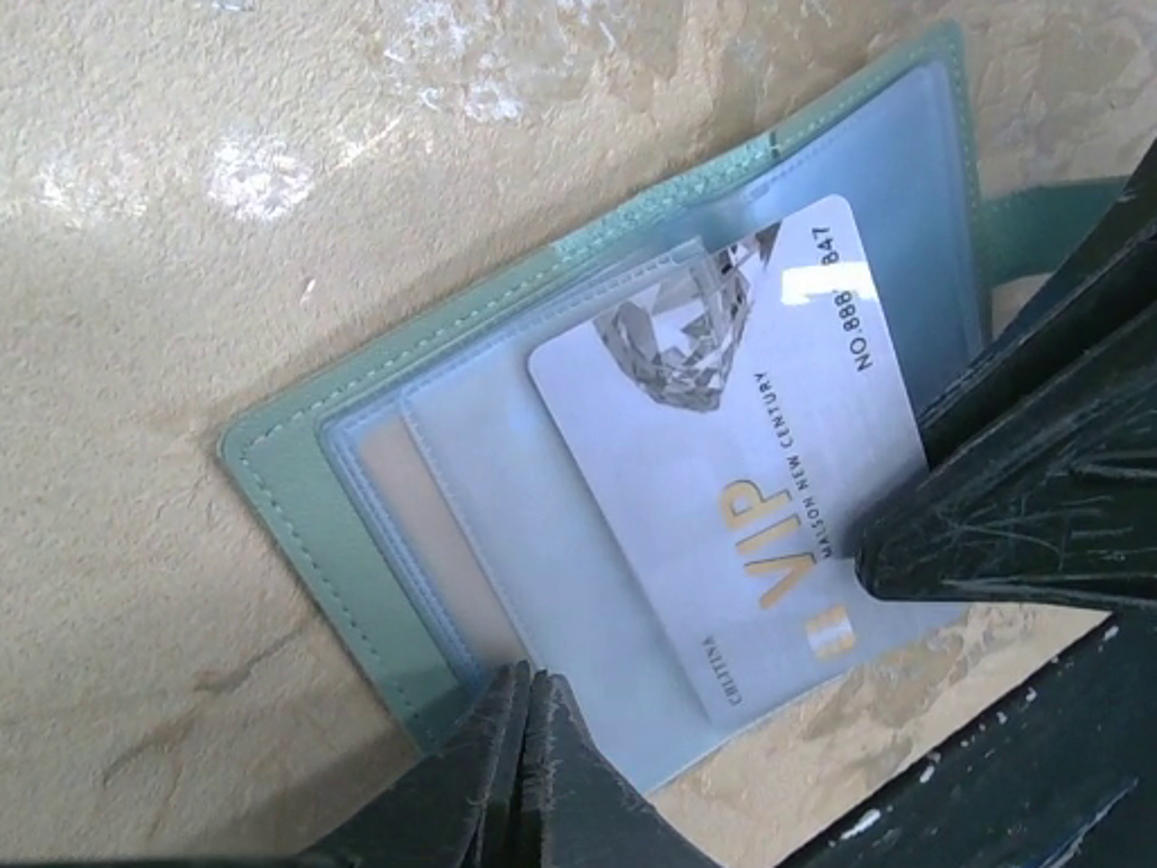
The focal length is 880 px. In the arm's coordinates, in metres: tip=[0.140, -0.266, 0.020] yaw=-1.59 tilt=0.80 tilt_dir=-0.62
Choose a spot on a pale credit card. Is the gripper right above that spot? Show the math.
Pale credit card: pixel (731, 406)
Where the gripper would land: (503, 671)
Gap right in the picture ≈ 0.028 m
Gap up in the picture ≈ 0.047 m
Picture right, in the arm's axes = (cos(yaw), sin(yaw)) = (cos(-1.59), sin(-1.59)) = (-0.019, -1.000)
Picture up, in the arm's axes = (-sin(yaw), cos(yaw)) = (1.000, -0.019)
Move = gap right × picture right + gap up × picture up = 0.028 × (-0.019, -1.000) + 0.047 × (1.000, -0.019) = (0.046, -0.029) m
Goal = tip + move = (0.140, -0.266) + (0.046, -0.029) = (0.186, -0.295) m
Length of the move = √(0.046² + (-0.029)²) = 0.054 m
Lined up (within 0.02 m)? 0.054 ≥ 0.02, so no
